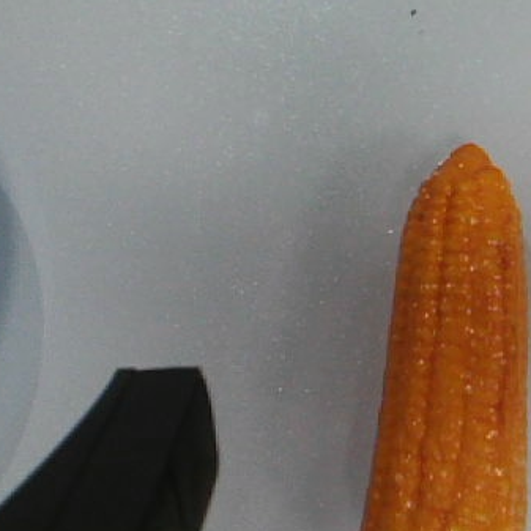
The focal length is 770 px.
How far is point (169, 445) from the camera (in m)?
0.093
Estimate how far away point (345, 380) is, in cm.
26.0
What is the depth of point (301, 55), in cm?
28.1
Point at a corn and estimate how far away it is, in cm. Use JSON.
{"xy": [449, 386], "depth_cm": 21.5}
